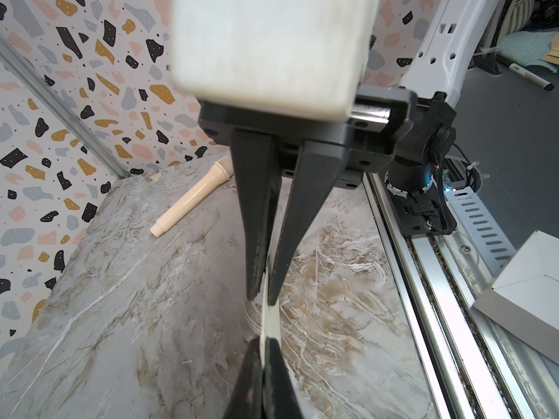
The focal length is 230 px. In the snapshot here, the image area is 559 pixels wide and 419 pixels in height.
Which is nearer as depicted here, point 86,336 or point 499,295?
point 499,295

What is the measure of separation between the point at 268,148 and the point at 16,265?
68.2 centimetres

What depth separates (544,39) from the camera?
54.3cm

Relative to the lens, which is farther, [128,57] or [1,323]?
[128,57]

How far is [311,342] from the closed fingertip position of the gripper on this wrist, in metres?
0.250

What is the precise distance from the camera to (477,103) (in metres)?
0.501

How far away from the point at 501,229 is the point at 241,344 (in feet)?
1.286

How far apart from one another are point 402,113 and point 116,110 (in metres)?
0.760

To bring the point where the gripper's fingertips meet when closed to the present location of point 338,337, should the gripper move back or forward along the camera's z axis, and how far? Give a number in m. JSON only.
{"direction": "forward", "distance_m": 0.214}

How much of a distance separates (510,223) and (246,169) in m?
0.408

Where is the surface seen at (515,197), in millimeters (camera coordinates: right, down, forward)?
(342, -16, 364)

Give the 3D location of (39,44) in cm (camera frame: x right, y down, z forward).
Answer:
(-54.8, -35.2, 52.0)

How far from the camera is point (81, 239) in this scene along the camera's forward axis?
0.580 meters

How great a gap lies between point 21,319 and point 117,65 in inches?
22.64

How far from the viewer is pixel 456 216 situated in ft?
1.210

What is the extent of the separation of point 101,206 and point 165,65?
407mm

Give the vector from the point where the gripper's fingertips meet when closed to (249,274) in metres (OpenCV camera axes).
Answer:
(-0.009, -0.024, 0.026)

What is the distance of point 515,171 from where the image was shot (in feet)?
1.275

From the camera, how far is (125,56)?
1.808 feet

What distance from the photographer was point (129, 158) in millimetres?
740

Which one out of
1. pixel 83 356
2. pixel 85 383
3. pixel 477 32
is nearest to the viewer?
pixel 477 32

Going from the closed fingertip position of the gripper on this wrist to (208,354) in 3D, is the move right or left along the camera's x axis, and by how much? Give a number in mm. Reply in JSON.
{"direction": "left", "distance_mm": 99}

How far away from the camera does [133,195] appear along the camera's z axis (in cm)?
63.9

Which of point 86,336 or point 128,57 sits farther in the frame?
point 128,57

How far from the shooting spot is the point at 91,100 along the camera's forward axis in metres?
0.610

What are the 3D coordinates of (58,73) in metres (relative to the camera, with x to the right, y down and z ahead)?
(-0.548, -0.313, 0.562)

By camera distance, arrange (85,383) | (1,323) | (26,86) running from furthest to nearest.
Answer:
(26,86)
(1,323)
(85,383)
